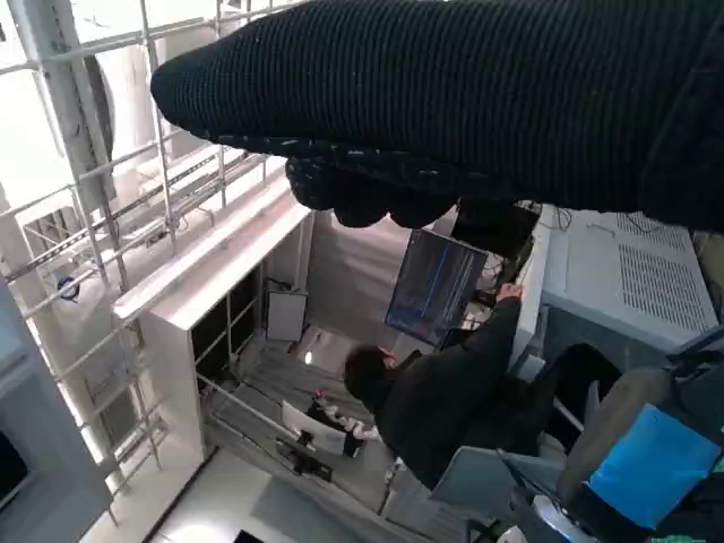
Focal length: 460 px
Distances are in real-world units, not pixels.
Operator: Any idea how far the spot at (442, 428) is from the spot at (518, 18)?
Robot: 46.7 inches
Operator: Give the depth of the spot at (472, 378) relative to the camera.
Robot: 44.6 inches
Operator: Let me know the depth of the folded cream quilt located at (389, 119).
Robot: I'd need a view that shows the folded cream quilt, and this one doesn't.
